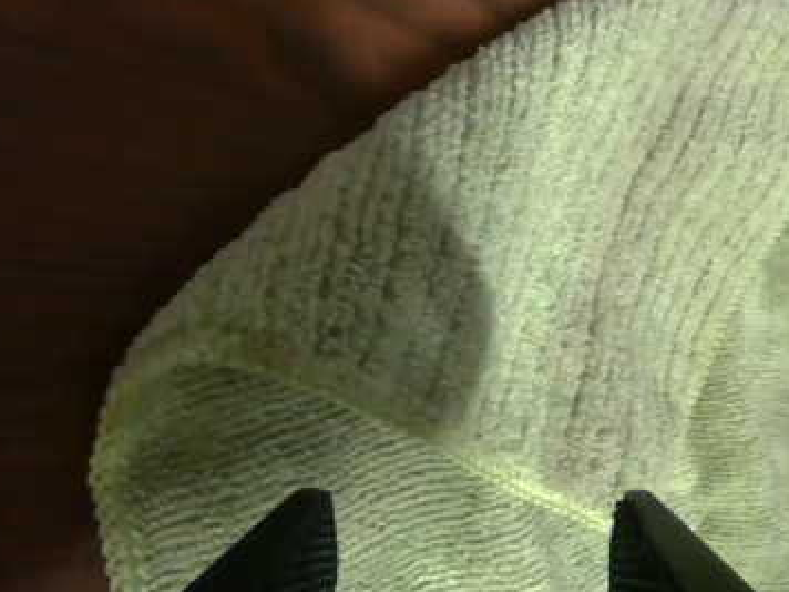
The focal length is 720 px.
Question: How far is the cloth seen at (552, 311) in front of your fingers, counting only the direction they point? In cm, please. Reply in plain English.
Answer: The forward offset of the cloth seen at (552, 311) from the gripper's fingertips along the gripper's pointing direction is 6.7cm.

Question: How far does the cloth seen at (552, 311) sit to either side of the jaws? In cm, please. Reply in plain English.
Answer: Measured sideways from the fingers, the position of the cloth seen at (552, 311) is 2.0cm to the right.

